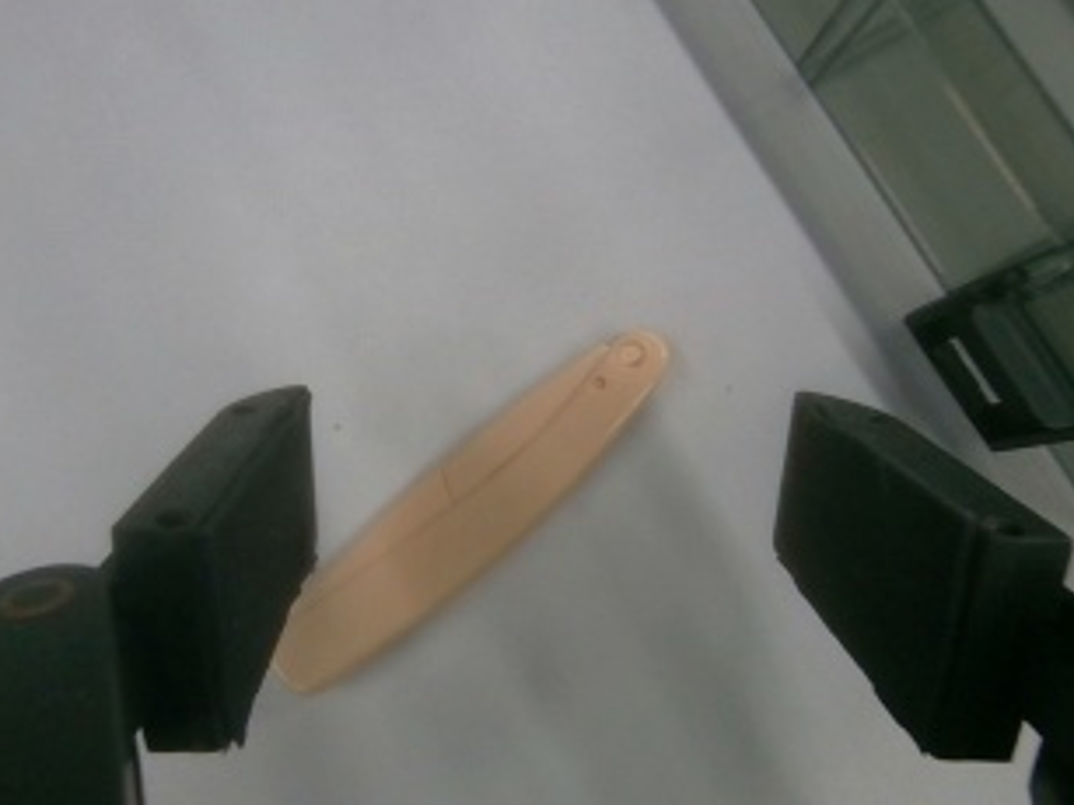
Q: For my lab report, what is the width of the slim peach-coloured clip?
A) 160 millimetres
B) 18 millimetres
C) 77 millimetres
D) 37 millimetres
A: B) 18 millimetres
Q: What is the longest dimension of the slim peach-coloured clip?
A) 48 millimetres
B) 28 millimetres
C) 81 millimetres
D) 138 millimetres
A: C) 81 millimetres
Q: Please report the distance between the lens and the slim peach-coloured clip.
A) 123 millimetres
B) 289 millimetres
C) 188 millimetres
A: A) 123 millimetres
